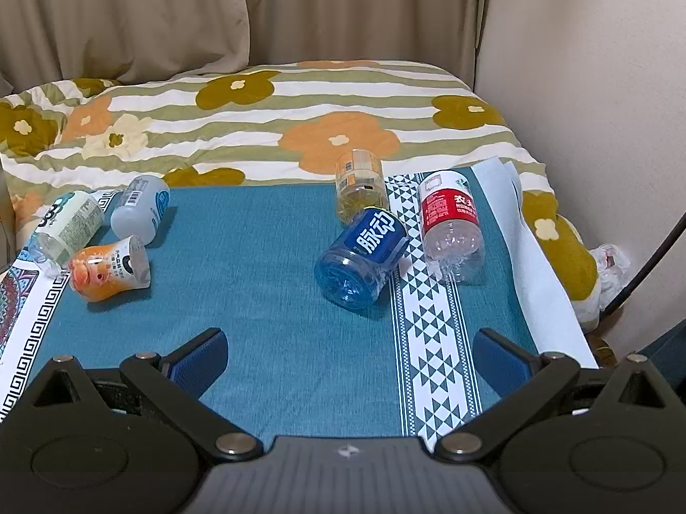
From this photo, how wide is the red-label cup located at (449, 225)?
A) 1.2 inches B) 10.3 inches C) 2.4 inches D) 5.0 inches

C

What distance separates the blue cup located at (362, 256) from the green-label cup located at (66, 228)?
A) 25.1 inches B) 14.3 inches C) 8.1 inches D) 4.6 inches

B

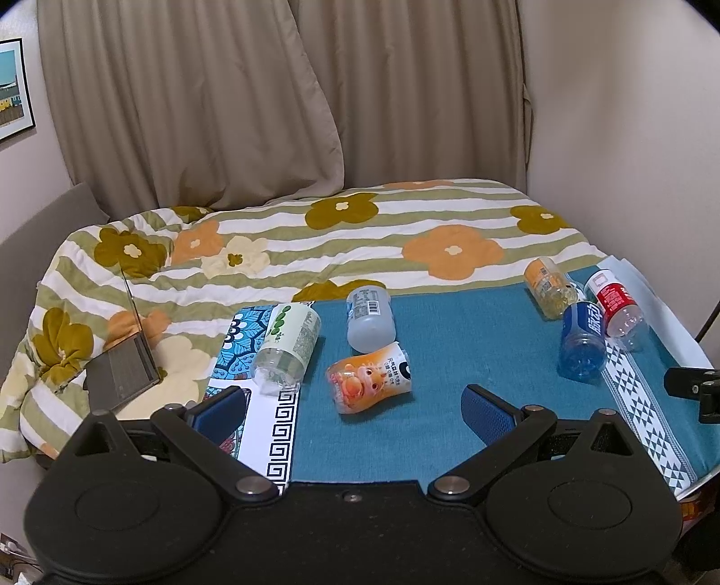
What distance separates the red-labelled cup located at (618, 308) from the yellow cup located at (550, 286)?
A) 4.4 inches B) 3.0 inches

A

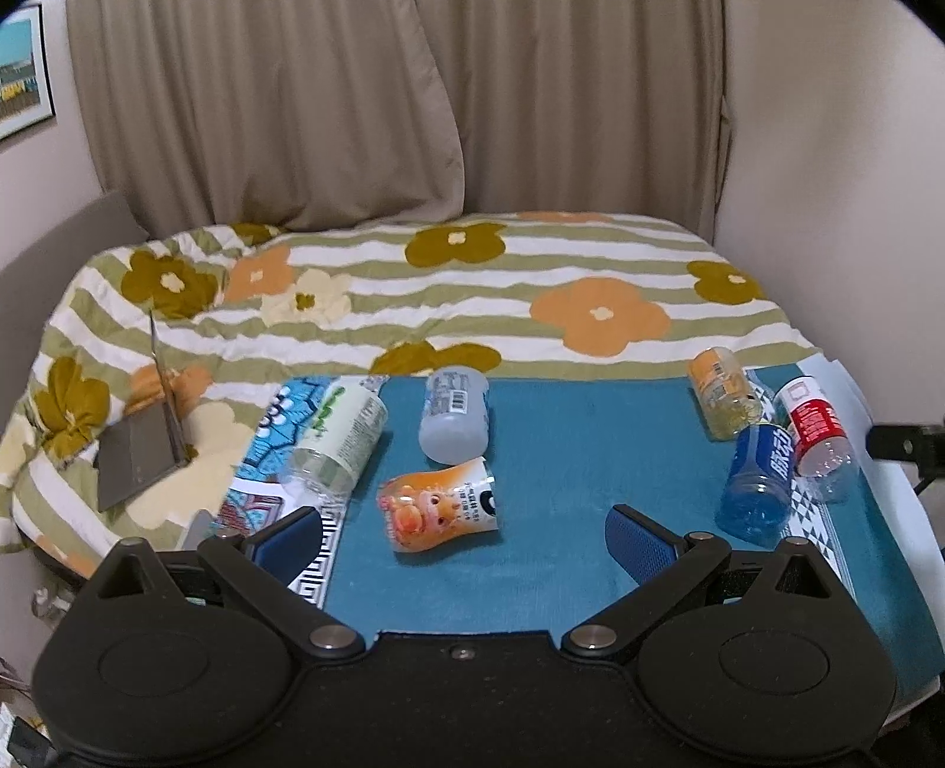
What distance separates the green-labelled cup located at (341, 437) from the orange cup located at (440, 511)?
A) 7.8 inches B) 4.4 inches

B

